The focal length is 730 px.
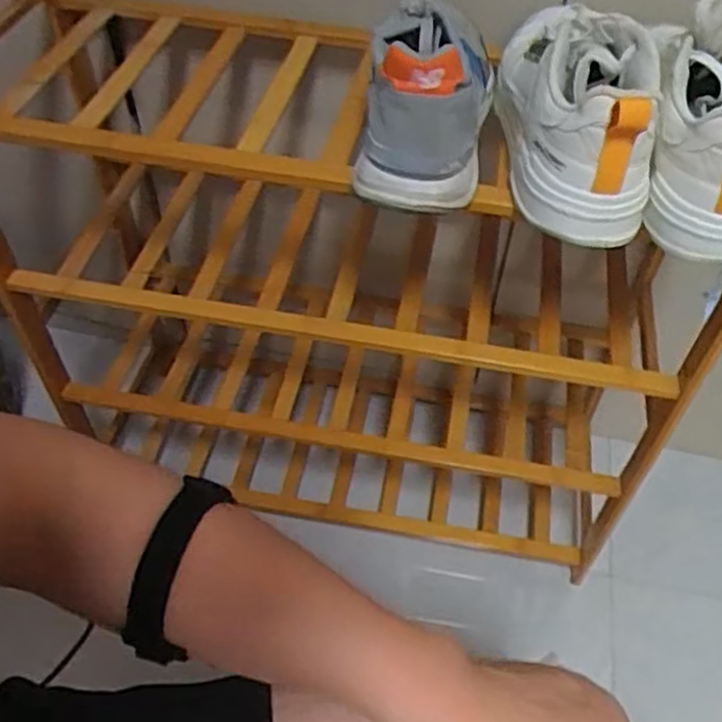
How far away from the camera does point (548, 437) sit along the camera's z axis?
1164 millimetres

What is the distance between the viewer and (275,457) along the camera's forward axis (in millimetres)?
1123

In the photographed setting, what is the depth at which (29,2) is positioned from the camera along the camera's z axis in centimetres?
71.7

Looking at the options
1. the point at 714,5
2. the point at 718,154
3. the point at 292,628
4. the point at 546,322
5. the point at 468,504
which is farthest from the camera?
the point at 468,504

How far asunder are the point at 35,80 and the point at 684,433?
0.971 metres

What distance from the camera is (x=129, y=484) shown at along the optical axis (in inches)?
15.55

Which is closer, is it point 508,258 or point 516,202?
point 516,202

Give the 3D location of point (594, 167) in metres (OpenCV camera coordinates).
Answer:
(0.153, -0.127, 0.463)

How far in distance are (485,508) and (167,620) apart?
715mm

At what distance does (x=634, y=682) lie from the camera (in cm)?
95.2

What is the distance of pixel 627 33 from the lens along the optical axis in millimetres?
515

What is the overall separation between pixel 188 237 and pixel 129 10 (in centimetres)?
32.5

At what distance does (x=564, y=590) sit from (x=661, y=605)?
12.9 cm

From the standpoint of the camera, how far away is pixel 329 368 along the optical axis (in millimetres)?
1174

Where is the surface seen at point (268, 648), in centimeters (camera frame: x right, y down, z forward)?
(-4.6, 14.4, 38.0)

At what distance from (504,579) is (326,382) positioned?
0.404m

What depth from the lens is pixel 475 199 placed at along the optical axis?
21.42 inches

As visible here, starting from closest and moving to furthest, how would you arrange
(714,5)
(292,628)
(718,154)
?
(292,628) → (718,154) → (714,5)

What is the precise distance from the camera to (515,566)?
1.073 metres

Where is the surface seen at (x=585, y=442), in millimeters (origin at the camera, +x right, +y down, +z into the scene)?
(271, 98, 877)

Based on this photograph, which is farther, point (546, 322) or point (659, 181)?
point (546, 322)

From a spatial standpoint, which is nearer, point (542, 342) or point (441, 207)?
point (441, 207)

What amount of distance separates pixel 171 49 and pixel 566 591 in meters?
0.858
